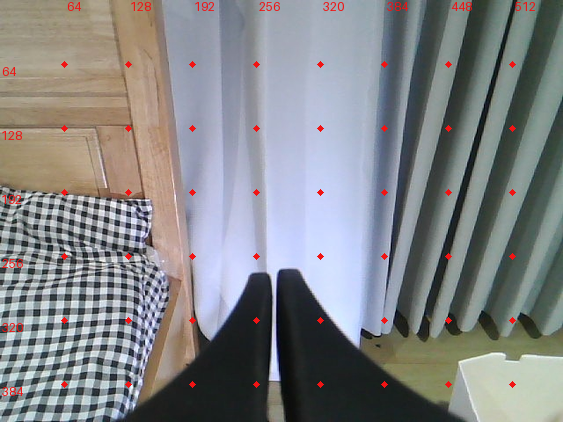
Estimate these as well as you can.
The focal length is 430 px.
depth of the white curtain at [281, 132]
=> 33.9 inches
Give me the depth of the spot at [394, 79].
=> 36.8 inches
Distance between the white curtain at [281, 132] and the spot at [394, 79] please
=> 11.0 inches
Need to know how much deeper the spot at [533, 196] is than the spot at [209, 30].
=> 11.6 inches
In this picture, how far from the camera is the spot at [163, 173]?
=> 32.1 inches
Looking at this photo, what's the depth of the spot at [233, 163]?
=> 36.8 inches
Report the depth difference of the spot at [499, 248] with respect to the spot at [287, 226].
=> 8.5 inches
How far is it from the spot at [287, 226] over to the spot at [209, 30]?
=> 16.8 inches
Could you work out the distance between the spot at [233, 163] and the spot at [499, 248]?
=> 29.4 inches
